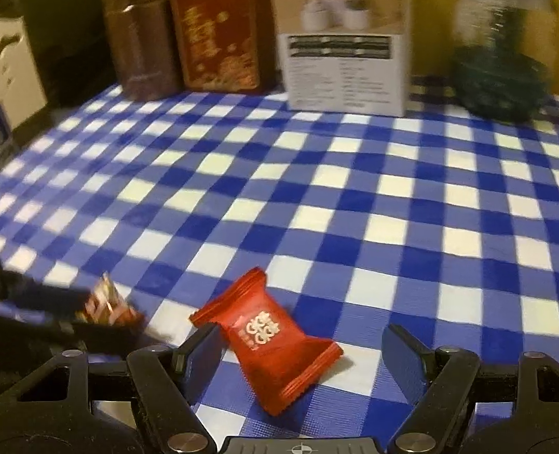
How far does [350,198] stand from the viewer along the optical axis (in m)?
0.292

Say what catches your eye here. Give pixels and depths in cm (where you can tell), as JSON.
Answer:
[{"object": "white carton", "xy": [346, 73], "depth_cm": 37.9}, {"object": "glass jar", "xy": [502, 45]}]

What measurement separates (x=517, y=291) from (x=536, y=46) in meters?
0.278

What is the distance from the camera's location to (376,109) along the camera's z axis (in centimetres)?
39.3

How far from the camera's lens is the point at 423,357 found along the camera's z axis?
0.094 meters

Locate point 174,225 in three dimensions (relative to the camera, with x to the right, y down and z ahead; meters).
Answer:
(-0.080, -0.001, 0.291)

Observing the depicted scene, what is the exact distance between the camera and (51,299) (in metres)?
0.189

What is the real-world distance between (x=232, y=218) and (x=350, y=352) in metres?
0.139

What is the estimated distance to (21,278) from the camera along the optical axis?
0.179m

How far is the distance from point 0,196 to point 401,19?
460mm

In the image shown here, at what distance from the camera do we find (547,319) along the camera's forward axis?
0.187m

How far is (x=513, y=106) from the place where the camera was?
0.350 metres

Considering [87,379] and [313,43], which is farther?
[313,43]

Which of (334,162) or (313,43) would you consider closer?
(334,162)

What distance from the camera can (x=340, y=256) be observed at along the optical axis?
0.813 feet

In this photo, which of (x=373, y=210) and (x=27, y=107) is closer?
(x=373, y=210)

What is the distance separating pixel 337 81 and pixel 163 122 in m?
0.204

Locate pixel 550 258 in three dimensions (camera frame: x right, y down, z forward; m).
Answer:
(0.187, 0.021, 0.221)
